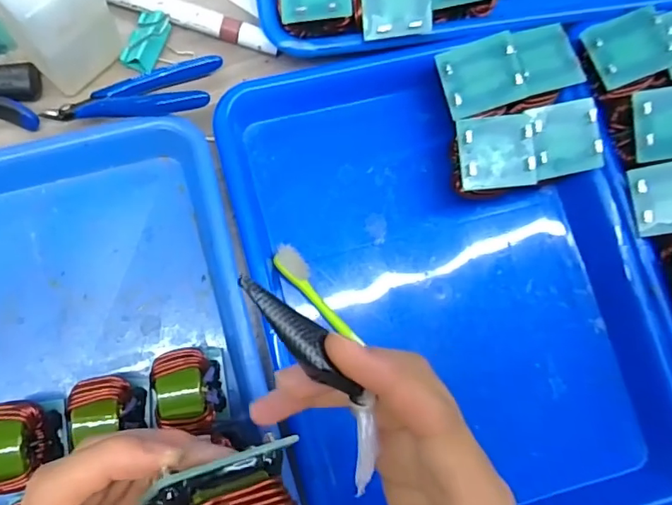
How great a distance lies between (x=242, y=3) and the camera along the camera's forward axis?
37.5 centimetres

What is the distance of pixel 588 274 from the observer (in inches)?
14.81

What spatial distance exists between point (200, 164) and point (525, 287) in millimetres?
238

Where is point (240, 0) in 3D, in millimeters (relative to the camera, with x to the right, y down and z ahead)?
(-73, -185, 376)

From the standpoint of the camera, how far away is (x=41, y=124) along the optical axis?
0.330 meters

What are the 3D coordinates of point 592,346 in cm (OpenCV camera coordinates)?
(17.5, 6.7, 37.1)

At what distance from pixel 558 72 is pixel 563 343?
18.1 cm

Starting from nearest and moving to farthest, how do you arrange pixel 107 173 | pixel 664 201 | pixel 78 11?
pixel 78 11 → pixel 107 173 → pixel 664 201

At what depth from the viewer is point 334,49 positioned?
0.355 metres

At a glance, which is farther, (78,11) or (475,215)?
(475,215)

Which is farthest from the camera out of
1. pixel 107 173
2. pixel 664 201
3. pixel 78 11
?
pixel 664 201

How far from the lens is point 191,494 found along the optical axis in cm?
14.1

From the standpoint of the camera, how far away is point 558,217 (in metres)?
0.387

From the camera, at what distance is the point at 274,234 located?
34.0cm

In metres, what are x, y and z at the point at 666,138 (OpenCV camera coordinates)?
(0.208, -0.071, 0.359)

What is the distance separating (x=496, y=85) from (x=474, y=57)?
23 mm

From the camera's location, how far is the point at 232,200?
0.316 m

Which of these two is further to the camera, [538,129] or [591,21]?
[591,21]

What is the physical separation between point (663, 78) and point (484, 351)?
0.755 ft

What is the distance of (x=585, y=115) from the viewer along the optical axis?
352mm

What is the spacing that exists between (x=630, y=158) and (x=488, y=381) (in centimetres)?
17.8

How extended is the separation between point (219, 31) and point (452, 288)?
0.243 m

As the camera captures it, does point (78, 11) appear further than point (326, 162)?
No
